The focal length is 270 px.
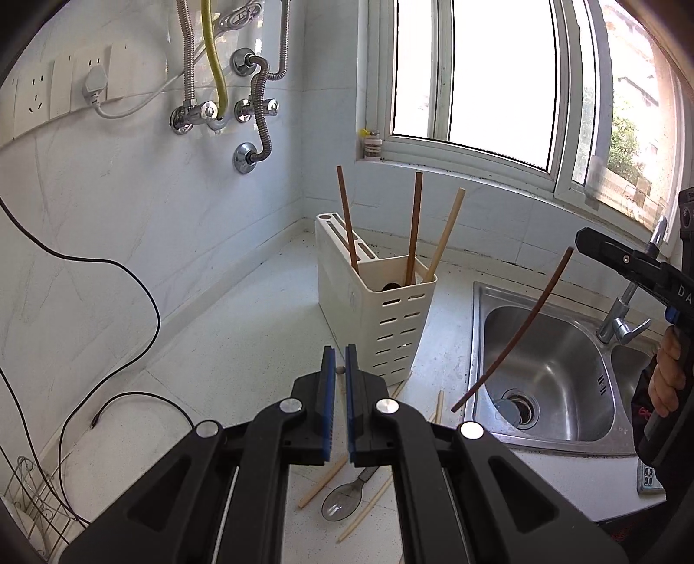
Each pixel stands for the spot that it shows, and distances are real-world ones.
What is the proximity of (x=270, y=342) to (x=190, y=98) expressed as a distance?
0.404 metres

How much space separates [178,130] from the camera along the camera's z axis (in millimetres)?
292

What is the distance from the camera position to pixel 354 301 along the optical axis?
277 mm

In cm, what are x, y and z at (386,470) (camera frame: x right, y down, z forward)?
(4.9, 20.2, 25.0)

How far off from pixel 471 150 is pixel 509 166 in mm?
102

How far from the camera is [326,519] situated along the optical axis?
20.1cm

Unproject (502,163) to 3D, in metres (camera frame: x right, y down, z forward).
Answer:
(0.387, -0.311, 0.508)

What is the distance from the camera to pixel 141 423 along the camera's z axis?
26.1cm

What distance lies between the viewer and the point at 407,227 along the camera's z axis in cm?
64.0

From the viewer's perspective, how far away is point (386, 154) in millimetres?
617

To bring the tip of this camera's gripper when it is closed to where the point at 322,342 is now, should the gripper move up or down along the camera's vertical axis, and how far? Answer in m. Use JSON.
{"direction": "down", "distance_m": 0.045}

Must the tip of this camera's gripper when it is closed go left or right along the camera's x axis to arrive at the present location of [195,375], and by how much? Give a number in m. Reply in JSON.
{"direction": "left", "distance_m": 0.222}

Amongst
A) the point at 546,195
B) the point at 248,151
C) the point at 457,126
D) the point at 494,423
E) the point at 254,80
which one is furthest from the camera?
the point at 457,126

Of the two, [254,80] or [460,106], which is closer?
[254,80]

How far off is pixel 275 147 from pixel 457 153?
0.434m

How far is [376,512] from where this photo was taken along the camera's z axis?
20.9 cm

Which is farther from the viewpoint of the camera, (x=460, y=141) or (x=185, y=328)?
(x=460, y=141)

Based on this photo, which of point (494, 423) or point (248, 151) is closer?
point (494, 423)

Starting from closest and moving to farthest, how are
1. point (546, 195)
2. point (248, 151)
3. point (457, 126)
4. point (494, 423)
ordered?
point (494, 423) → point (248, 151) → point (546, 195) → point (457, 126)

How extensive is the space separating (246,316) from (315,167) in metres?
0.428

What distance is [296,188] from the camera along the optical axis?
0.667 m

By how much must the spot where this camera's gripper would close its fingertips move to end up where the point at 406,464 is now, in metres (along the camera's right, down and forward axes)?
(0.016, 0.009, -0.074)

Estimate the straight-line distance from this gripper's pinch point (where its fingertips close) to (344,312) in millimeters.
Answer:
197

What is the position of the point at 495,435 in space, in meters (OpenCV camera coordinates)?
(0.198, 0.186, 0.268)

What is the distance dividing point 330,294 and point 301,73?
56.6 centimetres

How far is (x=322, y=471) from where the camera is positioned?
249 millimetres

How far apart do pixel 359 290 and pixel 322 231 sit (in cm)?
14.3
